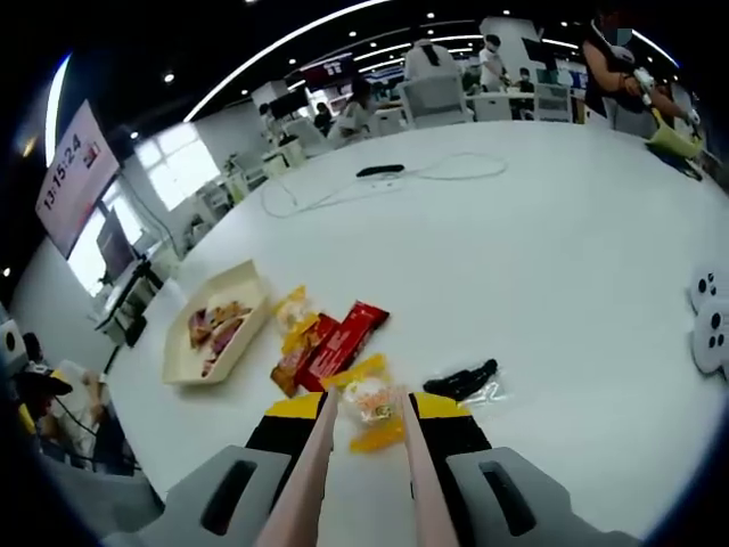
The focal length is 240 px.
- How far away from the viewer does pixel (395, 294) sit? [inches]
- About 9.2 in
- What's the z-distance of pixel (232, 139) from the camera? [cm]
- About 434.4 cm
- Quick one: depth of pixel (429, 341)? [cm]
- About 18.5 cm
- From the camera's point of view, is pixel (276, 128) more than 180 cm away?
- Yep
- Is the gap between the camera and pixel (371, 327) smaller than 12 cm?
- Nope
